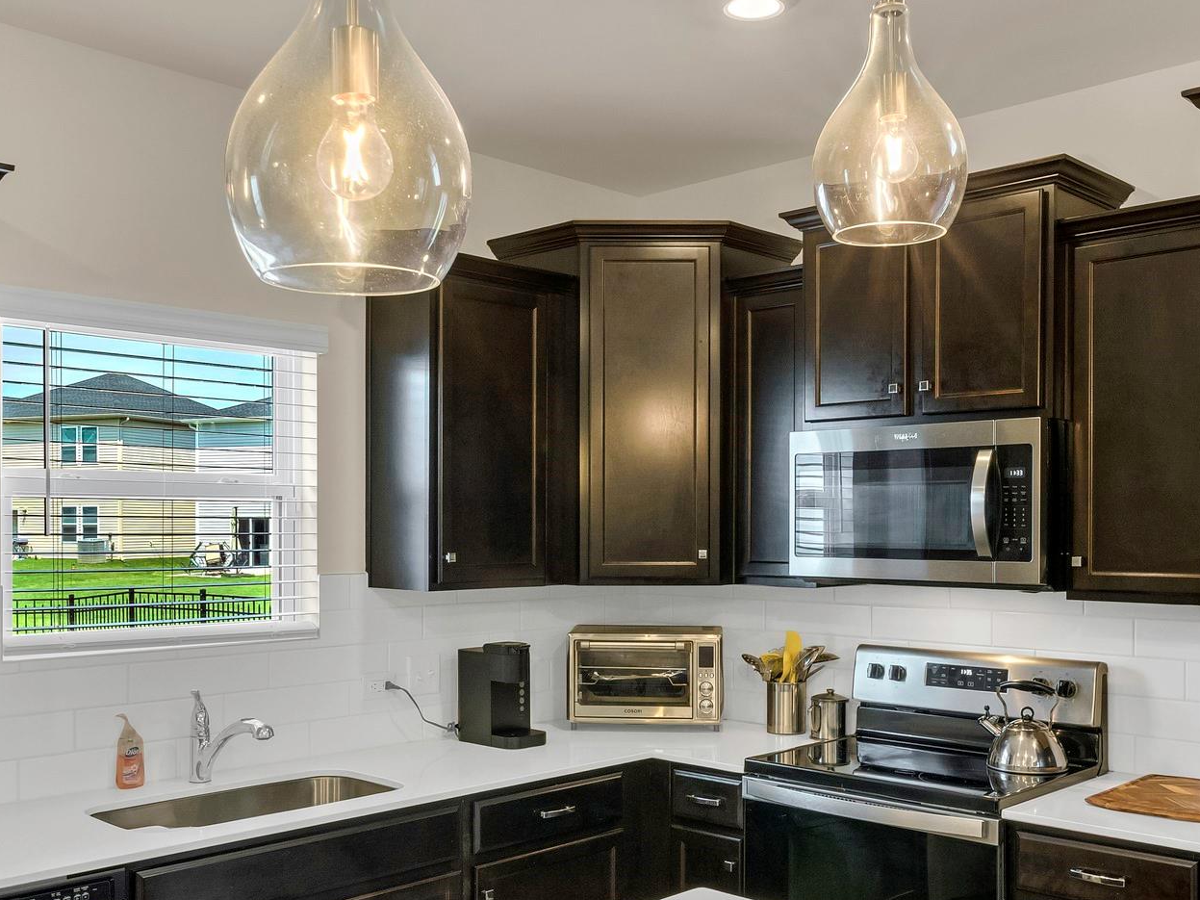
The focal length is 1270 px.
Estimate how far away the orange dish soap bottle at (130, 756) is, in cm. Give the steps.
Edge pixels: (125, 715), (124, 790)
True size ≈ 19.3 cm
Size in pixels = √((125 - 124)² + (790 - 715)²) = 75 px
Distance = focal length × true size / size in pixels = 1270 × 19.3 / 75 = 326.8 cm
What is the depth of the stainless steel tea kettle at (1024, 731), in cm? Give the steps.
Edge pixels: (1023, 680), (1023, 774)
True size ≈ 25.0 cm
Size in pixels = 774 - 680 = 94 px
Distance = focal length × true size / size in pixels = 1270 × 25.0 / 94 = 337.8 cm
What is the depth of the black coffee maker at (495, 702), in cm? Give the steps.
Edge pixels: (502, 641), (502, 748)
True size ≈ 33.1 cm
Size in pixels = 748 - 641 = 107 px
Distance = focal length × true size / size in pixels = 1270 × 33.1 / 107 = 392.9 cm
